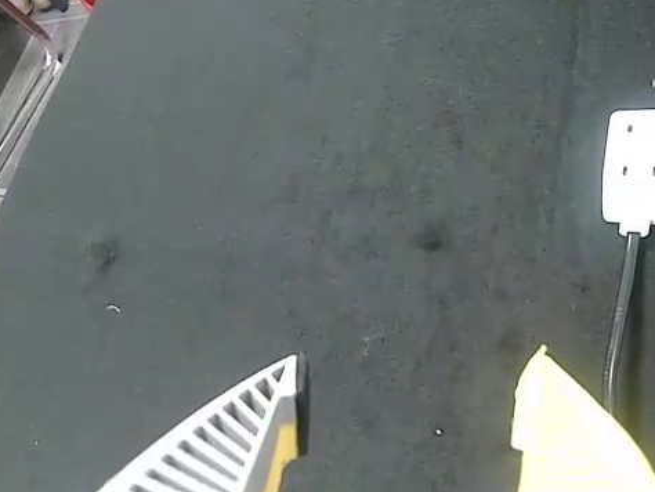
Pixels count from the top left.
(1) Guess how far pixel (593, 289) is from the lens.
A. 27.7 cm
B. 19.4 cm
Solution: A
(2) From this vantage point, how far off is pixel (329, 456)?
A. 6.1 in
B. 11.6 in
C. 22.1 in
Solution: B
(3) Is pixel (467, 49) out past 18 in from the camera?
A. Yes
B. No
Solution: B
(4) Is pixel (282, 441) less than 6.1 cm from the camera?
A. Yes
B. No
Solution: B
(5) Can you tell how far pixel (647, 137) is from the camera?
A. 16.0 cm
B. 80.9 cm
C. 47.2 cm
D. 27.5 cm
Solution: D
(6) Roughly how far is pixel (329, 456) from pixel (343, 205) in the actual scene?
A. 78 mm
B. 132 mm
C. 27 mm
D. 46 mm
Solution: B
